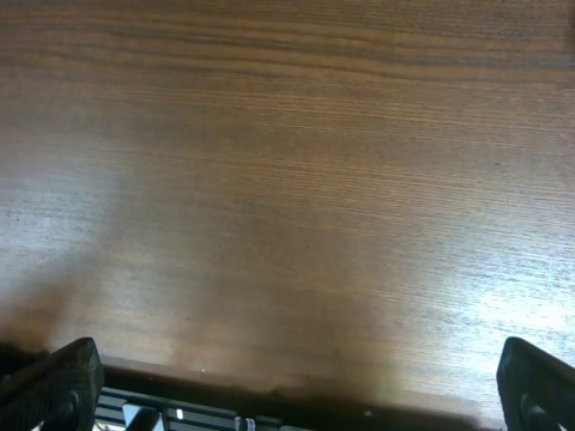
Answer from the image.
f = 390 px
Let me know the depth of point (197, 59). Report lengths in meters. 0.289 m, roughly.
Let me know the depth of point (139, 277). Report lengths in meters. 0.380 m, roughly.
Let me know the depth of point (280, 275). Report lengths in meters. 0.345 m, roughly.
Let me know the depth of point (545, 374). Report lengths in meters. 0.075 m, roughly.
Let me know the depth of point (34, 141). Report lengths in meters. 0.347 m, roughly.
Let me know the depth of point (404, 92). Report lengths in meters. 0.267 m, roughly.
